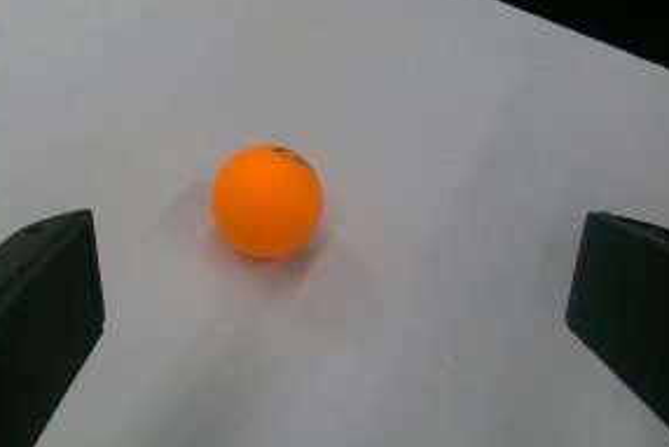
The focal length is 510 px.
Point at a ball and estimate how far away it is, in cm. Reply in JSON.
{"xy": [267, 200], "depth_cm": 16.8}
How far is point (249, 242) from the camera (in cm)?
17.4
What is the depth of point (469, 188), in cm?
23.3
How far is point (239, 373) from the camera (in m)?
0.164
